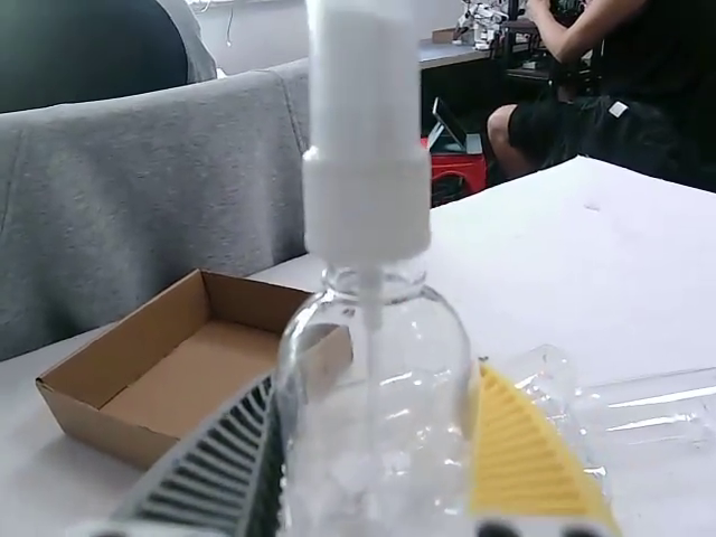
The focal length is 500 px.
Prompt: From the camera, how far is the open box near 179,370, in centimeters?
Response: 42.6 cm

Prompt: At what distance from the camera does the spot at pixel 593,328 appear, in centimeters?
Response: 40.0 cm

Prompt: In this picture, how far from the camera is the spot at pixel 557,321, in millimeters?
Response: 410 mm

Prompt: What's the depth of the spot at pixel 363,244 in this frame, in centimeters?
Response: 11.8 cm

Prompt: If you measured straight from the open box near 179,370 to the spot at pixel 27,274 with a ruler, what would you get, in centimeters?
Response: 16.4 cm

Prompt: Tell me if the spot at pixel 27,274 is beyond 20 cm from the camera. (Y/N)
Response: Y

